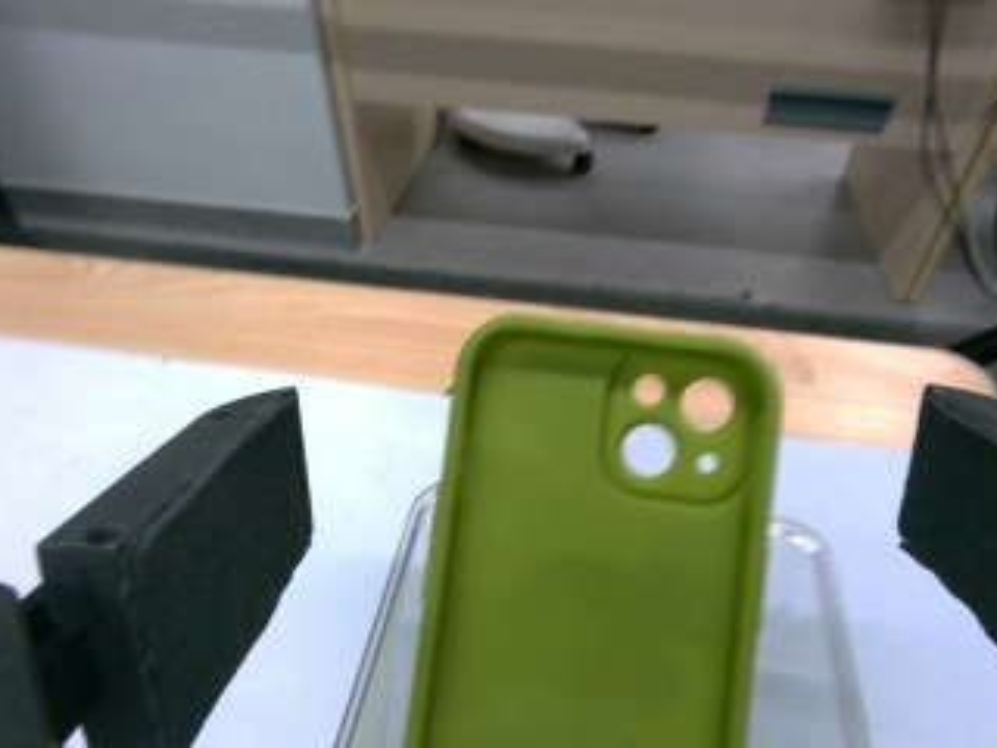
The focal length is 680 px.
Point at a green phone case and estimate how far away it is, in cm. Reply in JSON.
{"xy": [596, 578], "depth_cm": 15.9}
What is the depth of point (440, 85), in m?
1.270
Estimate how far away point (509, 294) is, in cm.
142.7
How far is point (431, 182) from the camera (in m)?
1.769
